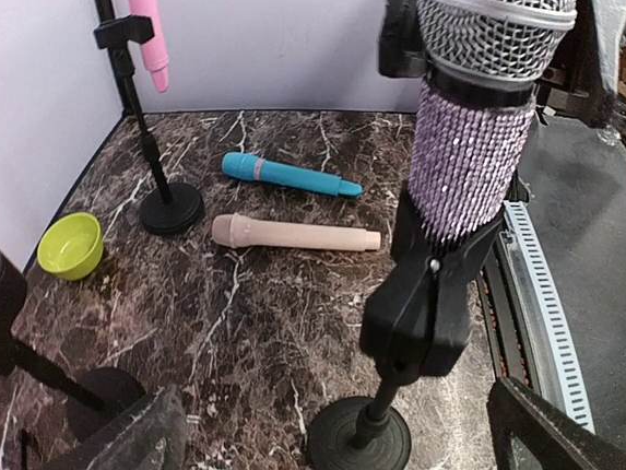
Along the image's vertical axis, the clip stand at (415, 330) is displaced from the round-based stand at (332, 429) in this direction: up.
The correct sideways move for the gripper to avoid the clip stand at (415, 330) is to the left.
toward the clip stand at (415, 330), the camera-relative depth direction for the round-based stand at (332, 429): closer
